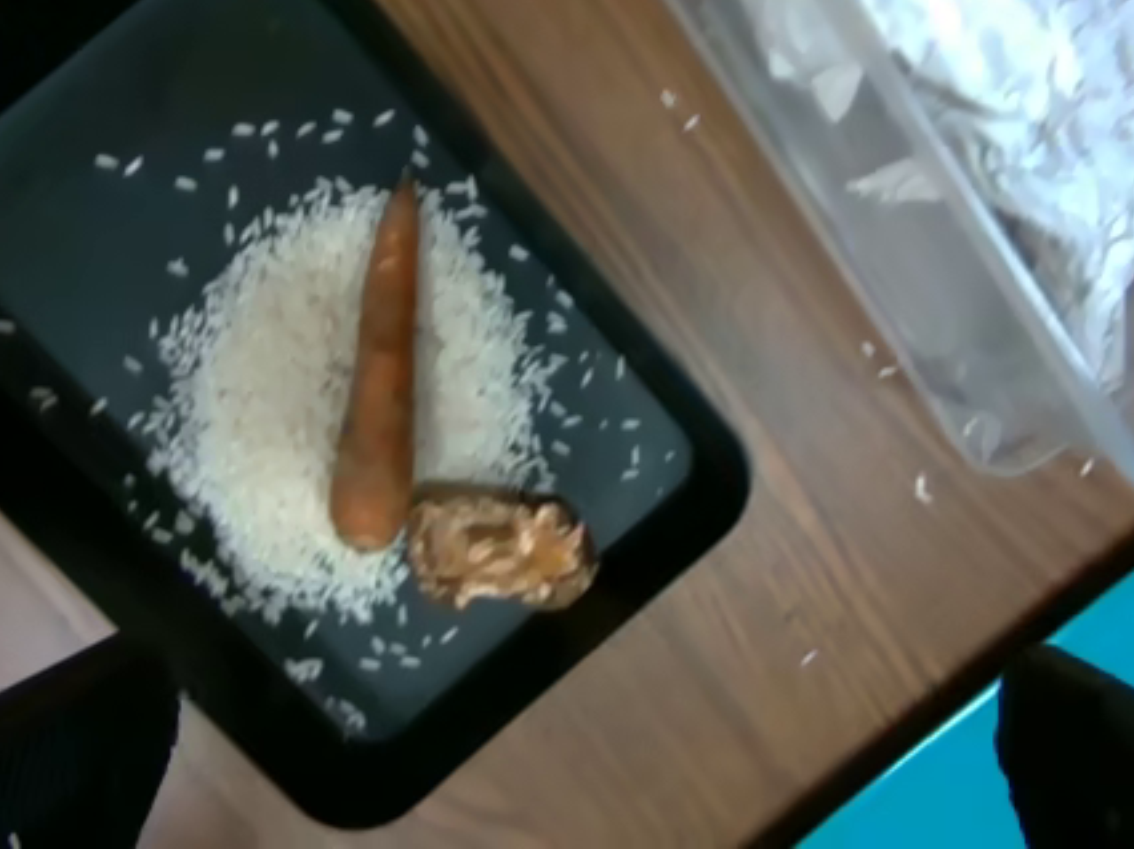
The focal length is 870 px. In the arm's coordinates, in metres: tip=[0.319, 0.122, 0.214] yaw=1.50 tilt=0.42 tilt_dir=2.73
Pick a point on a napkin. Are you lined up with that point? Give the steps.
Napkin: pixel (1015, 75)
Spot straight below the gripper: (499, 427)
Offset right in the image ~ 0.160 m
Offset up in the image ~ 0.119 m
Image right, in the arm's axes = (cos(yaw), sin(yaw)) = (cos(1.50), sin(1.50)) = (0.071, 0.997)
Image up, in the arm's axes = (-sin(yaw), cos(yaw)) = (-0.997, 0.071)
Move = offset right * image right + offset up * image up = 0.160 * (0.071, 0.997) + 0.119 * (-0.997, 0.071) = (-0.107, 0.168) m
Goal = tip + move = (0.319, 0.122) + (-0.107, 0.168) = (0.212, 0.290) m
Distance to move = sqrt((-0.107)**2 + 0.168**2) = 0.199 m
Lined up (within 0.02 m)? 0.199 >= 0.02, so no
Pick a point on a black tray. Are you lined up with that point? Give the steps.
Black tray: pixel (54, 158)
Spot straight below the gripper: (499, 427)
Offset right in the image ~ -0.149 m
Offset up in the image ~ 0.090 m
Image right, in the arm's axes = (cos(yaw), sin(yaw)) = (cos(1.50), sin(1.50)) = (0.071, 0.997)
Image up, in the arm's axes = (-sin(yaw), cos(yaw)) = (-0.997, 0.071)
Move = offset right * image right + offset up * image up = -0.149 * (0.071, 0.997) + 0.090 * (-0.997, 0.071) = (-0.100, -0.142) m
Goal = tip + move = (0.319, 0.122) + (-0.100, -0.142) = (0.219, -0.020) m
Distance to move = sqrt((-0.100)**2 + (-0.142)**2) = 0.174 m
Lined up (within 0.02 m)? 0.174 >= 0.02, so no
